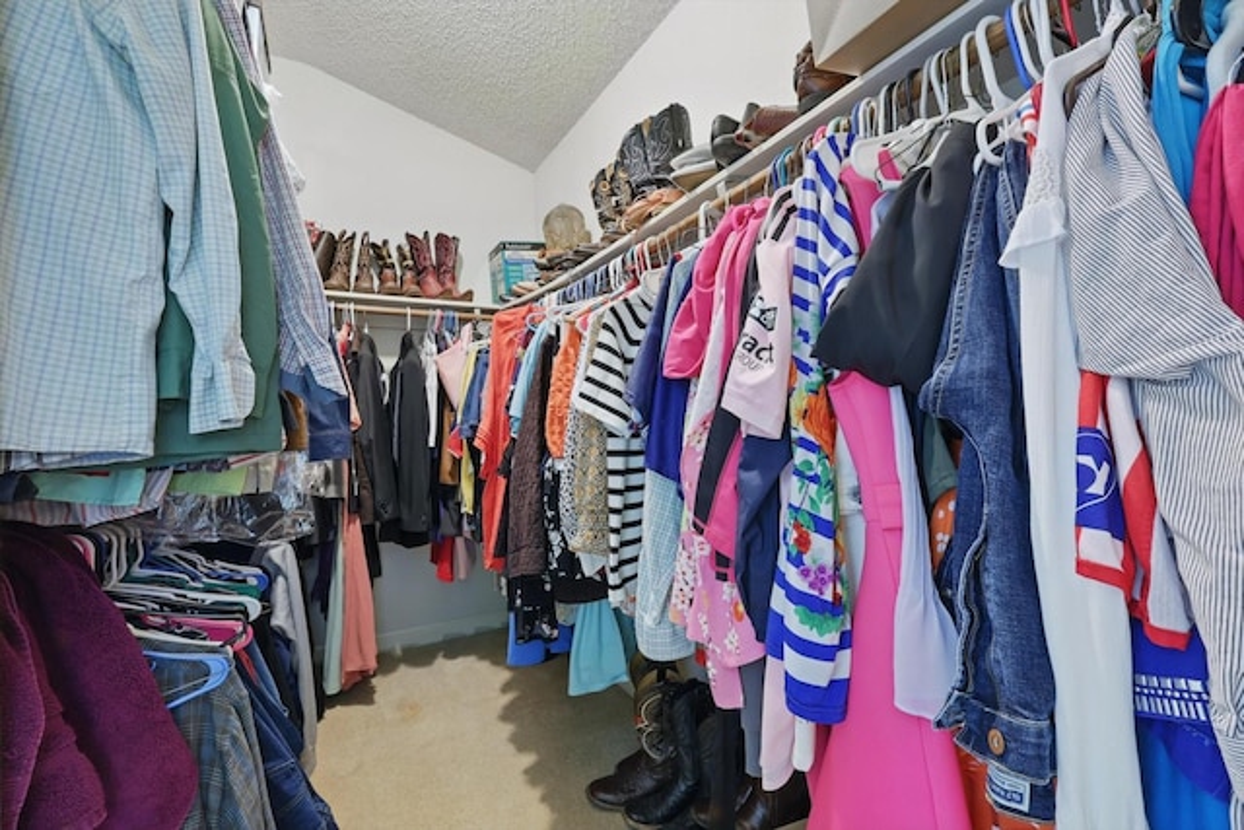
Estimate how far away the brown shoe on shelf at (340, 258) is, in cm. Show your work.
Edges: (343, 233), (337, 290)
Actual size ~ 26.4 cm
Size in pixels = sqrt((343 - 337)**2 + (290 - 233)**2) = 57 px
Focal length ~ 530 px
Depth = focal length * actual size / size in pixels = 530 * 26.4 / 57 = 245.5 cm
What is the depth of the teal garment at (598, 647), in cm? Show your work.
Edges: (600, 600), (599, 692)
Actual size ~ 28.5 cm
Size in pixels = sqrt((600 - 599)**2 + (692 - 600)**2) = 92 px
Depth = focal length * actual size / size in pixels = 530 * 28.5 / 92 = 164.2 cm
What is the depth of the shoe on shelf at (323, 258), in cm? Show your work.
Edges: (333, 232), (322, 280)
Actual size ~ 22.2 cm
Size in pixels = sqrt((333 - 322)**2 + (280 - 232)**2) = 49 px
Depth = focal length * actual size / size in pixels = 530 * 22.2 / 49 = 240.1 cm
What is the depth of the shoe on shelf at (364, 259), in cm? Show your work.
Edges: (364, 233), (364, 293)
Actual size ~ 28.2 cm
Size in pixels = 293 - 233 = 60 px
Depth = focal length * actual size / size in pixels = 530 * 28.2 / 60 = 249.1 cm
